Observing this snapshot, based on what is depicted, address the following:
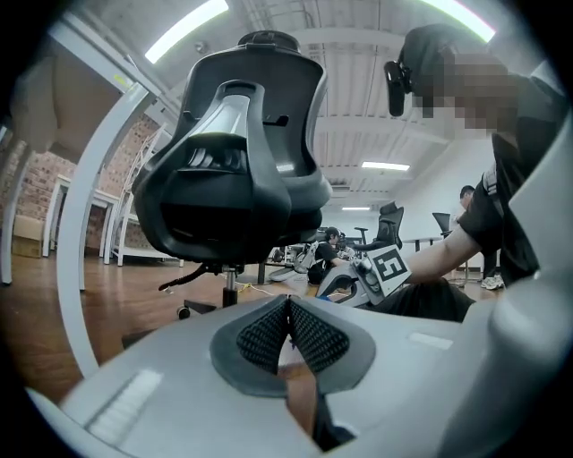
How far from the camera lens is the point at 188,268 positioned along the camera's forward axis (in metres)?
1.729

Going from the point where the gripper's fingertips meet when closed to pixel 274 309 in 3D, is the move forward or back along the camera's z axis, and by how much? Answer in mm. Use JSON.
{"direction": "back", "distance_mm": 25}

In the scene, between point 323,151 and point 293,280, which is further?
point 323,151

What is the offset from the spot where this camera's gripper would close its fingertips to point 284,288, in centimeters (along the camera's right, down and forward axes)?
(-3.5, 58.1, 123.6)

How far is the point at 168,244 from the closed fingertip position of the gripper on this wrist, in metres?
0.230

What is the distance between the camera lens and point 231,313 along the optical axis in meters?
0.073

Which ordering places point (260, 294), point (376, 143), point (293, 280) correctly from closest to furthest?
point (260, 294) → point (293, 280) → point (376, 143)

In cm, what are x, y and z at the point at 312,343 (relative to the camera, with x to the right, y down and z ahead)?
(1.7, 7.8, 7.4)

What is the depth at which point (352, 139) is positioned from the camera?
9.568 feet

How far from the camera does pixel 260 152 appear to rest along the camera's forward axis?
9.04 inches

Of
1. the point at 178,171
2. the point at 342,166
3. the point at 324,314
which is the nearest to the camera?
the point at 324,314

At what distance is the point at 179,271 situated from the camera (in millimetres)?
1474

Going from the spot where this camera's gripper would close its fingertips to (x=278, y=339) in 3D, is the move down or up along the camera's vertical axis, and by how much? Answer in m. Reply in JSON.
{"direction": "down", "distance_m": 0.033}

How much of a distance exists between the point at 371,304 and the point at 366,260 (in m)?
0.090

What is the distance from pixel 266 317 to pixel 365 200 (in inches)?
251.23

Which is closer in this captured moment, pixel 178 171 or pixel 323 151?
pixel 178 171

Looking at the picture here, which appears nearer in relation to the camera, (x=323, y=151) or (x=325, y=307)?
(x=325, y=307)

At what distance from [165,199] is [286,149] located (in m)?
0.323

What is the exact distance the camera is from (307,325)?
78 mm

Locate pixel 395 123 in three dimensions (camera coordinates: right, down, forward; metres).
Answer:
(2.407, -2.318, 2.081)

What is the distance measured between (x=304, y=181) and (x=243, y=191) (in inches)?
5.63

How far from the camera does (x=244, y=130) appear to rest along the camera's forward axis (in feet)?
0.788

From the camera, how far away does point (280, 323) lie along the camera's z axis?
0.091 meters

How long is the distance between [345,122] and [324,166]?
1819 millimetres

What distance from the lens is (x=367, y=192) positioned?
17.413 ft

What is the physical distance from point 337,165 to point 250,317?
190.40 inches

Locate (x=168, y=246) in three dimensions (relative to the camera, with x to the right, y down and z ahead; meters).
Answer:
(-0.205, 0.032, 0.191)
